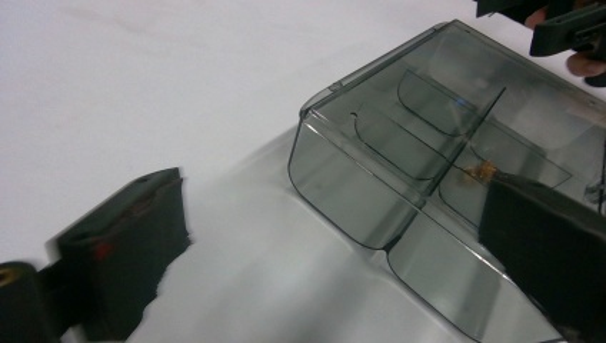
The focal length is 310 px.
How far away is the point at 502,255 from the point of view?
83 millimetres

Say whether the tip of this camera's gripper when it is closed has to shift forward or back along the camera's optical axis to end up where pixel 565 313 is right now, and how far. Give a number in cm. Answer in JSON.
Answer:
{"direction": "back", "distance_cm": 4.8}

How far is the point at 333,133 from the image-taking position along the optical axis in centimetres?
12.5

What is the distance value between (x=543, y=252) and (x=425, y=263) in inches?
2.33

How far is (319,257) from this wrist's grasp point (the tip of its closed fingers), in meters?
0.042

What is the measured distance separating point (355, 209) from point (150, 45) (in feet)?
0.584

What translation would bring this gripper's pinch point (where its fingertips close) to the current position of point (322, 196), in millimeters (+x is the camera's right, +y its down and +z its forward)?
(-1, 4, 33)

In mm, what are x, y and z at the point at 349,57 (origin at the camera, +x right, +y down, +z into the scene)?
(38, -95, 258)

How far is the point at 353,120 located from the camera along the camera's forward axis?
18.3cm

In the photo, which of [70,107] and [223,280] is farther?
[70,107]

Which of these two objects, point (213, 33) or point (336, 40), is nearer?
point (213, 33)

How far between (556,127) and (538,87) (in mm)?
33

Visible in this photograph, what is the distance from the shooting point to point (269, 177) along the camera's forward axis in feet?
0.533

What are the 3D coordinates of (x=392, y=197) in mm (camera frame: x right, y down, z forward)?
(34, 10, 118)

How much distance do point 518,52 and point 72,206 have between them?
1.452 feet

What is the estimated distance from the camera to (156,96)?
0.181 metres

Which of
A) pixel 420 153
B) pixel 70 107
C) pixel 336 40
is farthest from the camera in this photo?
pixel 336 40

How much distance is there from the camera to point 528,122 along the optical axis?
0.763 ft

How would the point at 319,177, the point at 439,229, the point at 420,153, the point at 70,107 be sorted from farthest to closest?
1. the point at 420,153
2. the point at 70,107
3. the point at 319,177
4. the point at 439,229

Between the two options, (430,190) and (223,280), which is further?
(430,190)

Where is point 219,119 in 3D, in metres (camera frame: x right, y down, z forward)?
(-0.049, -0.031, 0.181)

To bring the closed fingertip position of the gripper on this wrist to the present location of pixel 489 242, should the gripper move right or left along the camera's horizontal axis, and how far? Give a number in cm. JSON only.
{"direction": "right", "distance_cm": 4.3}

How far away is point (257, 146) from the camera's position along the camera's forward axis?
6.87 inches

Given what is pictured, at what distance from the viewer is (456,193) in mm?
183

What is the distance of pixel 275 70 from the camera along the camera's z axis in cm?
22.3

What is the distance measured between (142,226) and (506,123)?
0.874 ft

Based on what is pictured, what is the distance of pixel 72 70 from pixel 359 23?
24.3cm
